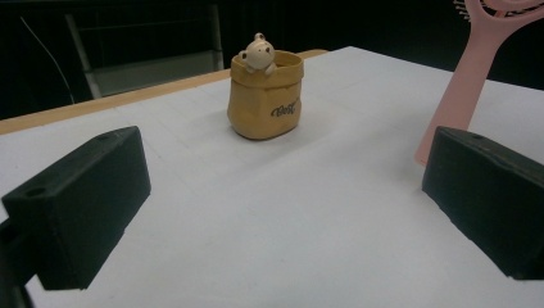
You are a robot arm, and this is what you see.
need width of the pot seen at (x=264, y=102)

Around 7.3 cm across.

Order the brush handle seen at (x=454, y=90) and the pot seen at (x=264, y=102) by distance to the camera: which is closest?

Should be the brush handle.

